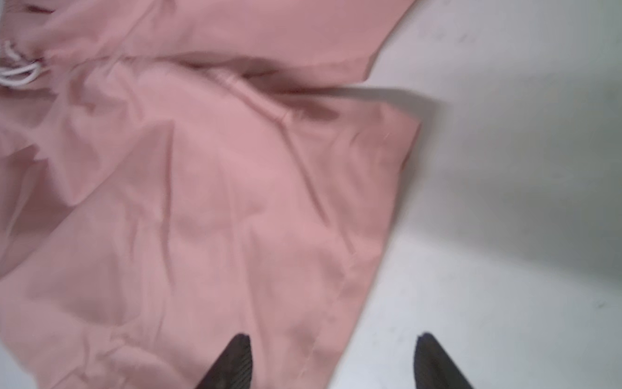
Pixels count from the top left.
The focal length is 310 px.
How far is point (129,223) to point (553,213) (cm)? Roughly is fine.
About 32 centimetres apart.
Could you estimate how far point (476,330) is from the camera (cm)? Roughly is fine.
It's 18 centimetres away.
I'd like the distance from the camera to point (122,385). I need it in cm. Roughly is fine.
That's 27 centimetres.
